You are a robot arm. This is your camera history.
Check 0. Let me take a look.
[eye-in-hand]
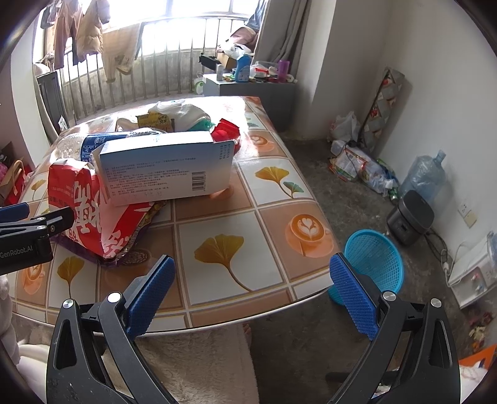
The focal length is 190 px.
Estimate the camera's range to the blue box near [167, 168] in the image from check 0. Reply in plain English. 6.7 inches.
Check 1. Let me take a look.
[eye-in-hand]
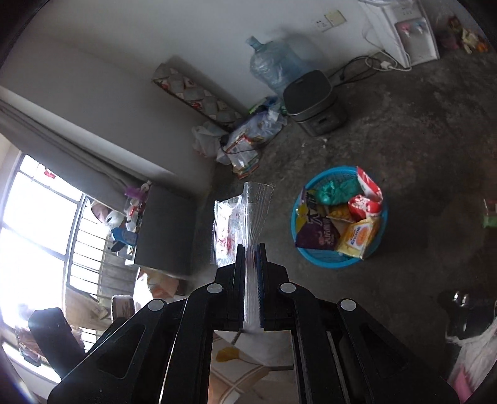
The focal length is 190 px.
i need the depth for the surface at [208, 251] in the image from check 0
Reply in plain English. Roughly 6.7 inches from the viewpoint.
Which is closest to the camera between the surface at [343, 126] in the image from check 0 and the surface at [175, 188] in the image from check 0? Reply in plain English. The closer one is the surface at [175, 188] in the image from check 0.
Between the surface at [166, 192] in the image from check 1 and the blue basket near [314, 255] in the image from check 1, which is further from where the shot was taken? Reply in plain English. The surface at [166, 192] in the image from check 1 is further away.
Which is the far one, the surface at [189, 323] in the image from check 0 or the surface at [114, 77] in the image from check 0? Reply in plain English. The surface at [114, 77] in the image from check 0 is the more distant one.
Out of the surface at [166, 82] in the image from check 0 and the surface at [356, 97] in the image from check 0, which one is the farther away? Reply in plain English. That's the surface at [166, 82] in the image from check 0.
